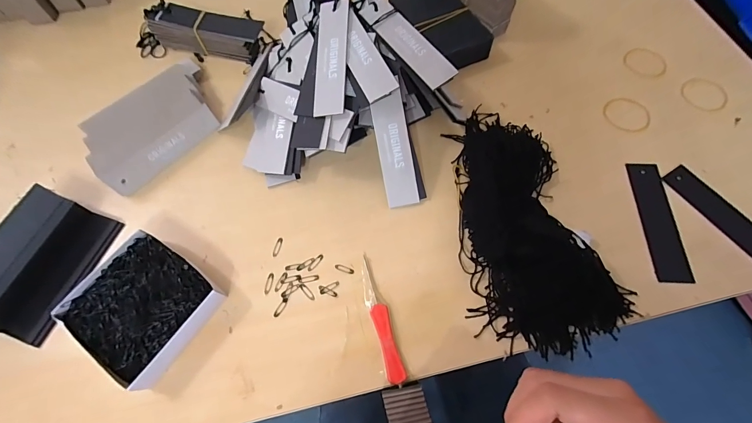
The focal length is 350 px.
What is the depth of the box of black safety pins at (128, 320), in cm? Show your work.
Edge pixels: (92, 359), (190, 262)
True span across the view ≈ 12.2 cm
Span in the image = sqrt((190 - 92)^2 + (359 - 262)^2) = 138 px
Depth = focal length * true span / span in the image = 350 * 12.2 / 138 = 30.9 cm
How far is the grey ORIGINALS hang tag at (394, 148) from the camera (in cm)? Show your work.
Edge pixels: (385, 96), (406, 206)
True span across the view ≈ 11.2 cm
Span in the image = sqrt((406 - 385)^2 + (206 - 96)^2) = 112 px
Depth = focal length * true span / span in the image = 350 * 11.2 / 112 = 35.0 cm
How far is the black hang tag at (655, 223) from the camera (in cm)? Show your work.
Edge pixels: (637, 164), (677, 283)
True span across the view ≈ 12.5 cm
Span in the image = sqrt((677 - 637)^2 + (283 - 164)^2) = 126 px
Depth = focal length * true span / span in the image = 350 * 12.5 / 126 = 34.7 cm
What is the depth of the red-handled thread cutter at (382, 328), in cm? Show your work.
Edge pixels: (363, 255), (400, 385)
True span across the view ≈ 12.1 cm
Span in the image = sqrt((400 - 363)^2 + (385 - 255)^2) = 135 px
Depth = focal length * true span / span in the image = 350 * 12.1 / 135 = 31.4 cm
